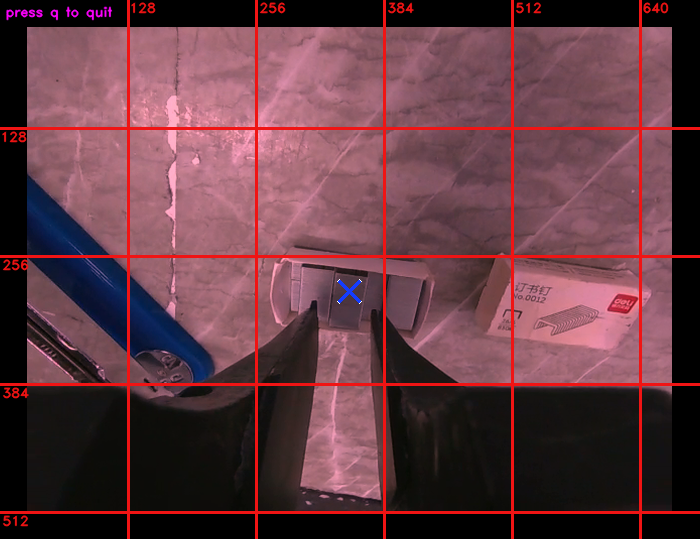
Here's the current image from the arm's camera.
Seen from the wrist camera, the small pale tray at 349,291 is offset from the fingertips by 0.3cm to the right.
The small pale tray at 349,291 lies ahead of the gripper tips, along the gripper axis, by 1.0cm.
